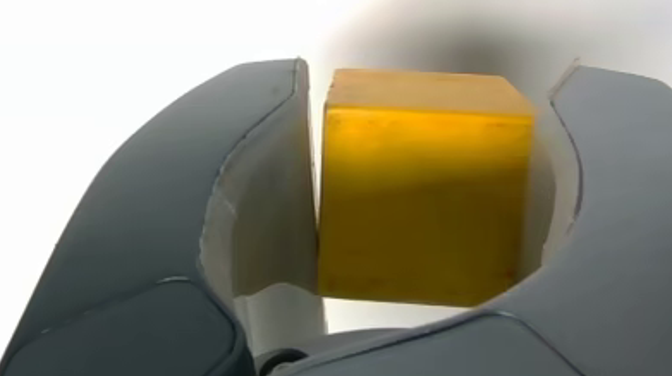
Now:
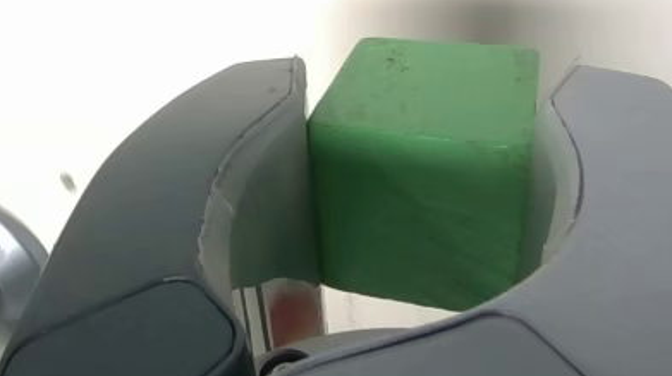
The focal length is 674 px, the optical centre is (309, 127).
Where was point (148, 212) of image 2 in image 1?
on the gripper
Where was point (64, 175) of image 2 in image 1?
out of view
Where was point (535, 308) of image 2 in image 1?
on the gripper
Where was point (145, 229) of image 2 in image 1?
on the gripper
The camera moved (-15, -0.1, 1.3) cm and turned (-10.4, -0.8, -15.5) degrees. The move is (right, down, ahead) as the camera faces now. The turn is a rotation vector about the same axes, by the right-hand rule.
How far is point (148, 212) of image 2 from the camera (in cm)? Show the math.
In image 1: it moves with the camera, so can't triangulate
Depth: about 8.4 cm
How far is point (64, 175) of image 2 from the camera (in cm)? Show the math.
In image 1: out of view, so can't triangulate
Depth: about 36.3 cm
